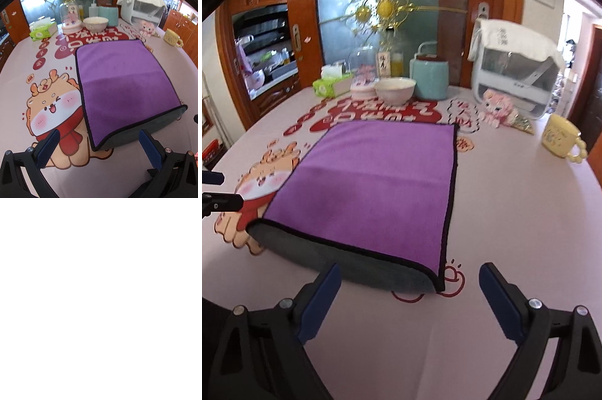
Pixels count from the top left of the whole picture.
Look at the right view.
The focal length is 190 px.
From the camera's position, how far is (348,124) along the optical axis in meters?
0.404

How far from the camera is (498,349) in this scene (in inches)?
5.36

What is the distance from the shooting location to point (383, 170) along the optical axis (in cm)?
29.9

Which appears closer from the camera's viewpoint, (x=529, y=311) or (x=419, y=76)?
(x=529, y=311)

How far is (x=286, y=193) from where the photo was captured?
0.278 m

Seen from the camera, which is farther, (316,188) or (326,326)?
(316,188)

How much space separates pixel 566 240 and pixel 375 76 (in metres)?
0.623

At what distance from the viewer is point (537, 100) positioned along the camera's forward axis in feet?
1.298

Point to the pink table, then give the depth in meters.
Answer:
(517, 197), 0.265 meters

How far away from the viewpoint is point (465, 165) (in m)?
0.310

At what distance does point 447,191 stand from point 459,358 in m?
0.220

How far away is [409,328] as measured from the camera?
0.534 ft

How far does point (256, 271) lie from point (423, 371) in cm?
25.4

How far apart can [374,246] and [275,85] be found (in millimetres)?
1735

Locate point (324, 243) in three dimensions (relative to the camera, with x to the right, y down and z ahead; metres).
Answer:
(-0.093, 0.051, 0.206)

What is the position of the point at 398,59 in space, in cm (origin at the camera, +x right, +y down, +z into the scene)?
(-1.8, -50.4, 53.2)

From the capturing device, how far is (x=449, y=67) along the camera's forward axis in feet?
1.866
